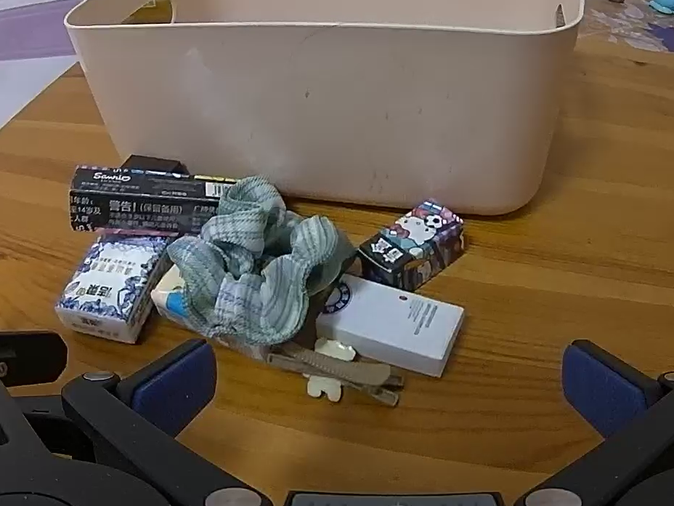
Query: Sweeping your eyes across from the left edge, would the black Sanrio box seen at [138, 199] be seen after or before the midpoint?
Result: Before
Query: Which would you need a bigger bag to carry, the beige plastic bin seen at [327, 101] or the Hello Kitty box seen at [412, 246]?
Result: The beige plastic bin
Query: Suppose the black Sanrio box seen at [138, 199] moved straight down the image without any sideways drift. Would it end up in the left half of the frame?
Result: Yes
